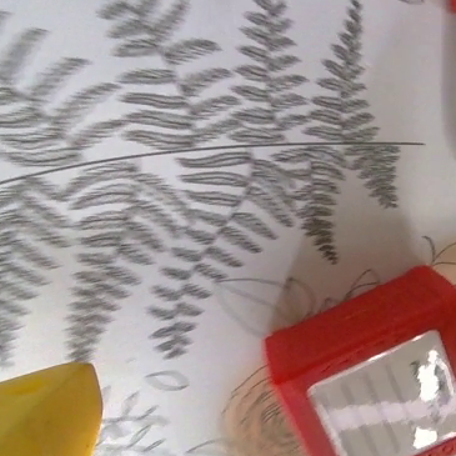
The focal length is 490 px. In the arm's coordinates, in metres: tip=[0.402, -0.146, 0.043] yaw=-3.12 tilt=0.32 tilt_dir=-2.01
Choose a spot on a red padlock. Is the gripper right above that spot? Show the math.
Red padlock: at (379, 390)
Spot straight below the gripper: (287, 358)
Offset right in the picture ≈ 0.020 m
Offset up in the picture ≈ -0.006 m
Picture right, in the arm's axes = (cos(yaw), sin(yaw)) = (cos(-3.12), sin(-3.12)) = (-1.000, -0.022)
Picture up, in the arm's axes = (-sin(yaw), cos(yaw)) = (0.022, -1.000)
Move = offset right × picture right + offset up × picture up = 0.020 × (-1.000, -0.022) + (-0.006) × (0.022, -1.000) = (-0.020, 0.006) m
New position = tip + move = (0.402, -0.146) + (-0.020, 0.006) = (0.382, -0.140) m
Length of the move = √((-0.020)² + 0.006²) = 0.021 m
Lined up (within 0.02 m)? 0.021 ≥ 0.02, so no
